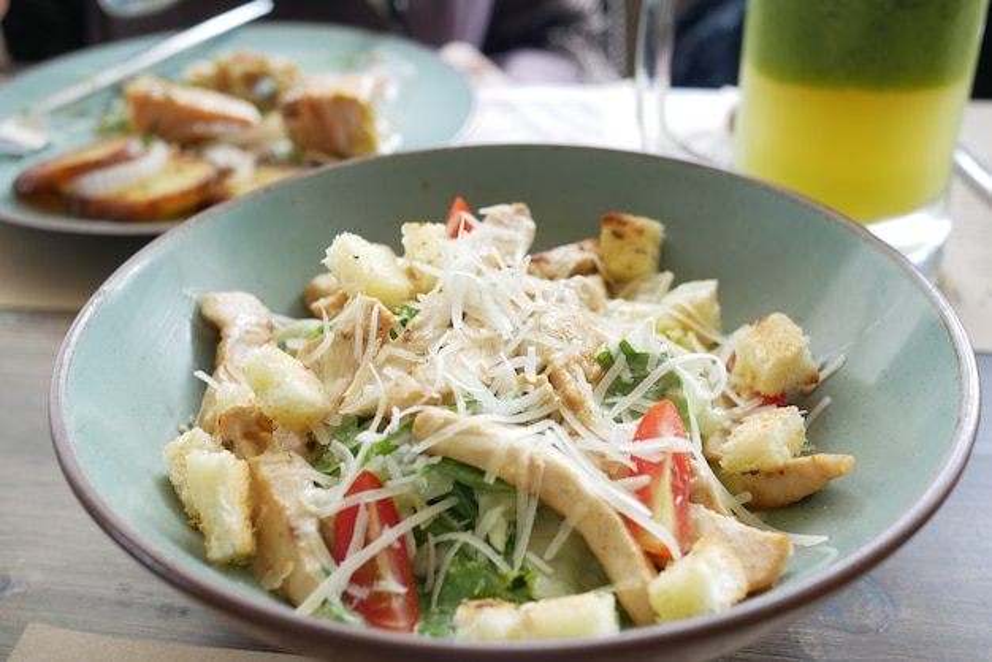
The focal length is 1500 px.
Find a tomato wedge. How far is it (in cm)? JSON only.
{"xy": [664, 482], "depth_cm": 37.3}
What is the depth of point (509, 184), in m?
0.517
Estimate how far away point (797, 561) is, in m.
0.371
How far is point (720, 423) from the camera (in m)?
0.418
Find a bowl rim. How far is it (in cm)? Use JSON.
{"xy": [487, 650], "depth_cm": 31.2}
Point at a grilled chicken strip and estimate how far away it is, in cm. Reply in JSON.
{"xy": [550, 494], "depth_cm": 37.0}
